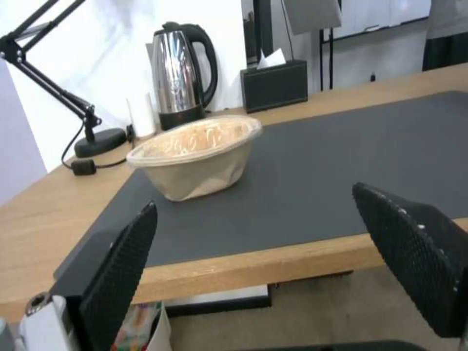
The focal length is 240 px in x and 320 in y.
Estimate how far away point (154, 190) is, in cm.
42.9
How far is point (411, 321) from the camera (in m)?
1.054
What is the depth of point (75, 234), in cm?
36.7
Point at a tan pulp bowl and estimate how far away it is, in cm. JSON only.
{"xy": [197, 159], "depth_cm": 30.2}
